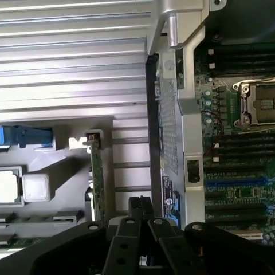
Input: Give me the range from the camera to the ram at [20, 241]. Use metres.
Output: 0.345 m
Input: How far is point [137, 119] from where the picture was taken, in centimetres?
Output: 36.3 cm
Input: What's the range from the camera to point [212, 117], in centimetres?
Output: 35.1 cm
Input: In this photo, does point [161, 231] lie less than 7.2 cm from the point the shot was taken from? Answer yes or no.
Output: No
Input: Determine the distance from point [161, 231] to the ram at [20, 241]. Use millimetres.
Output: 337 mm
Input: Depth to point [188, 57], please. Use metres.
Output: 0.213 m
